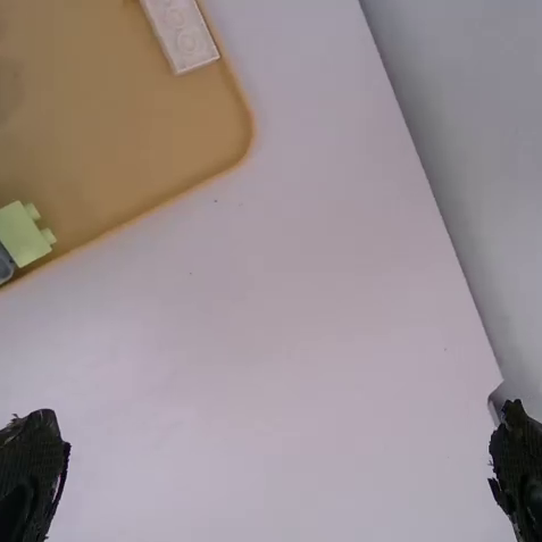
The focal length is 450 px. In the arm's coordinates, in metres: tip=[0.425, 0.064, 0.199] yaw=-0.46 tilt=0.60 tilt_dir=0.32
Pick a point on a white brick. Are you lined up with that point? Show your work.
White brick: at (181, 34)
Where the gripper would land if lowered vertically: (129, 313)
Gap right in the image ≈ 0.033 m
Gap up in the image ≈ 0.181 m
Image right, in the arm's axes = (cos(yaw), sin(yaw)) = (cos(-0.46), sin(-0.46)) = (0.896, -0.444)
Image up, in the arm's axes = (-sin(yaw), cos(yaw)) = (0.444, 0.896)
Move = gap right × image right + gap up × image up = 0.033 × (0.896, -0.444) + 0.181 × (0.444, 0.896) = (0.110, 0.148) m
Goal = tip + move = (0.425, 0.064) + (0.110, 0.148) = (0.535, 0.212) m
Distance to move = √(0.110² + 0.148²) = 0.184 m
Lined up (within 0.02 m)? 0.184 ≥ 0.02, so no
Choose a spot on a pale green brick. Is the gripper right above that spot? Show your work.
Pale green brick: at (19, 233)
Where the gripper would land if lowered vertically: (129, 313)
Gap right in the image ≈ -0.061 m
Gap up in the image ≈ 0.051 m
Image right, in the arm's axes = (cos(yaw), sin(yaw)) = (cos(-0.46), sin(-0.46)) = (0.896, -0.444)
Image up, in the arm's axes = (-sin(yaw), cos(yaw)) = (0.444, 0.896)
Move = gap right × image right + gap up × image up = -0.061 × (0.896, -0.444) + 0.051 × (0.444, 0.896) = (-0.032, 0.073) m
Goal = tip + move = (0.425, 0.064) + (-0.032, 0.073) = (0.393, 0.137) m
Distance to move = √((-0.032)² + 0.073²) = 0.080 m
Lined up (within 0.02 m)? 0.080 ≥ 0.02, so no
